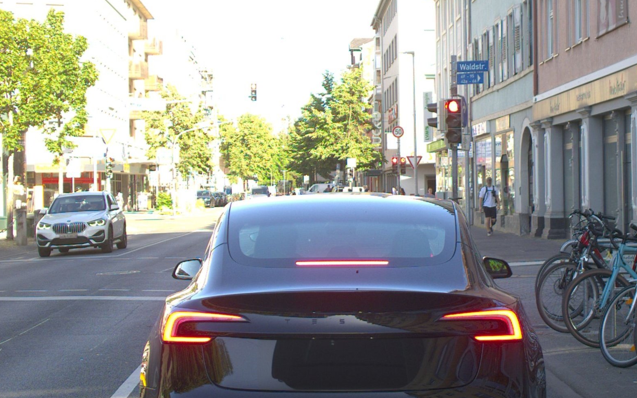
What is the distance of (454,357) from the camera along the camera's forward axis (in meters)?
5.76

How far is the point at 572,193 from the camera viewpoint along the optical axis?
3719cm

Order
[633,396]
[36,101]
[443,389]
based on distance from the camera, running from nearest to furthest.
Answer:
[443,389] → [633,396] → [36,101]

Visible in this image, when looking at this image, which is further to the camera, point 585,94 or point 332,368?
point 585,94

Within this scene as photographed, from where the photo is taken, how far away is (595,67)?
33.1m

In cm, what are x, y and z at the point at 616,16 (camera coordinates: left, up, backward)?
(-651, 396, -3040)

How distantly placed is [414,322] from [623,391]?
4875 millimetres

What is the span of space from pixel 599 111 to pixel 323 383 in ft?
89.9

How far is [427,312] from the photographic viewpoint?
5819mm

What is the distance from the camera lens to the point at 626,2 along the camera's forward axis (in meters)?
29.5

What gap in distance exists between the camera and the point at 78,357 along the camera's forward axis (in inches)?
492

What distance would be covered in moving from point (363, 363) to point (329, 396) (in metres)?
0.20

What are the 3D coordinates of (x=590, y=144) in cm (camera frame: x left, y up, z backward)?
(-683, 137, -3499)

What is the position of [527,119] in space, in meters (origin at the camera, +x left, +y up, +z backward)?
(-6.57, 2.48, -43.90)

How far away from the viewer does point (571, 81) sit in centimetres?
3601

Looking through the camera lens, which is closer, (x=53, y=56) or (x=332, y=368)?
(x=332, y=368)

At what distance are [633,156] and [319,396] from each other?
25261mm

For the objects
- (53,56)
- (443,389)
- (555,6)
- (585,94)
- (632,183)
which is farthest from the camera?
(53,56)

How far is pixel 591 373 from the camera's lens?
11.1m

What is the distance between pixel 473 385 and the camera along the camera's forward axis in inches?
222

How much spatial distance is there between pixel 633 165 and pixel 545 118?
10658mm

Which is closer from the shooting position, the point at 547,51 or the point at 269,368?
the point at 269,368

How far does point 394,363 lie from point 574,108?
99.0 feet
